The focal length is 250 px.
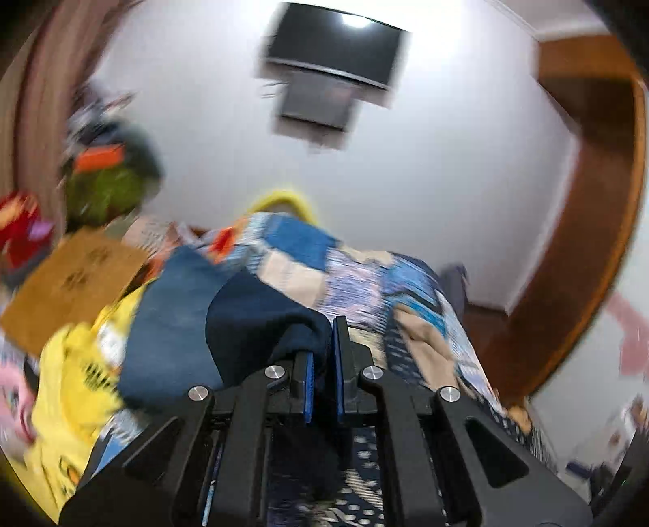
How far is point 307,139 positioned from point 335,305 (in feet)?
3.24

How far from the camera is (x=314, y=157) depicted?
126.3 cm

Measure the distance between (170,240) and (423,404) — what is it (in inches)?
35.24

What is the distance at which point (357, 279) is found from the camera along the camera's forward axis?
0.68 m

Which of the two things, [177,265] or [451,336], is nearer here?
[177,265]

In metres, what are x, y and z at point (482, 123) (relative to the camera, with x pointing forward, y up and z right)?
(1.124, 0.853, 0.974)

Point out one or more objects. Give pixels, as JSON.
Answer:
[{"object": "cardboard box", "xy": [69, 284]}]

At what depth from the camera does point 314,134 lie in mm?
1199

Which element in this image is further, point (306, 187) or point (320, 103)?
point (306, 187)

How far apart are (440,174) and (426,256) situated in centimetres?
55.7

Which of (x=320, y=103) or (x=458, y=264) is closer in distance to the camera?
(x=320, y=103)

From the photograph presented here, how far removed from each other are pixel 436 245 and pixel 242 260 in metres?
1.38

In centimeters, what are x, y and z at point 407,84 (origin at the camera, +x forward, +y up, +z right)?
(104.8, 97.1, 45.2)

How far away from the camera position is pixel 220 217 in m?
1.41

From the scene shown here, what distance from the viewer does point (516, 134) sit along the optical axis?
3.702 feet

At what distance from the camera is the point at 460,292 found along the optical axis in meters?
1.45

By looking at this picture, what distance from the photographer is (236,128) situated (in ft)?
3.80

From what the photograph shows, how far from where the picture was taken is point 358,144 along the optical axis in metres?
1.23
